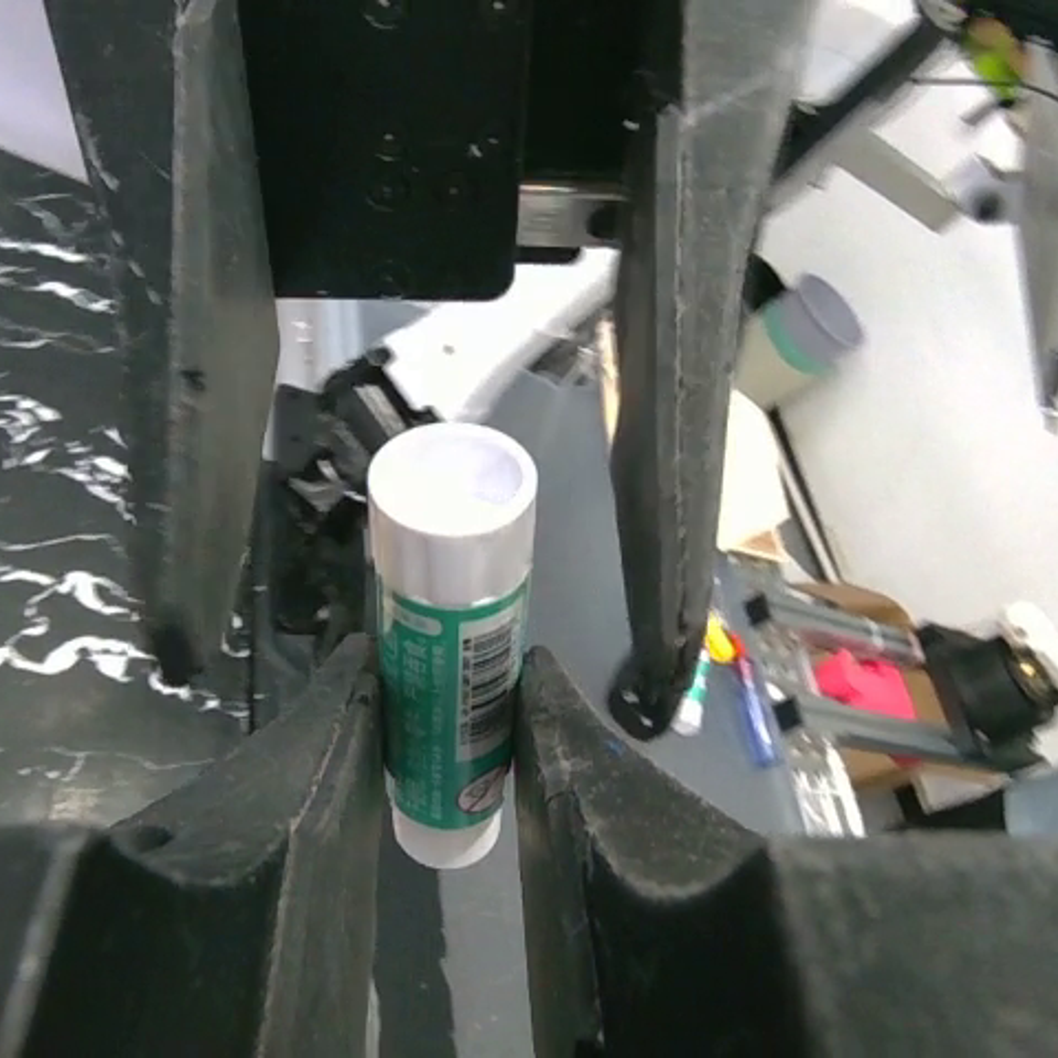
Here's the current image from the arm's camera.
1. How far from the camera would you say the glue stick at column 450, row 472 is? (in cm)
11 cm
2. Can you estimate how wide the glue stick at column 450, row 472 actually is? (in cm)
2 cm
